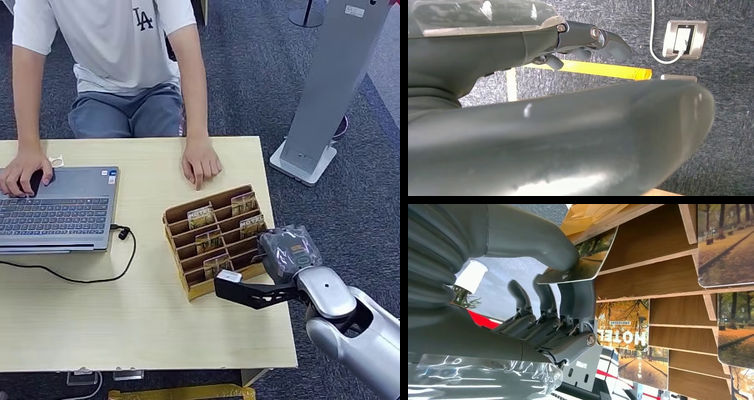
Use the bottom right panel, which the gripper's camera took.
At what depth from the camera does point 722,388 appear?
0.16m
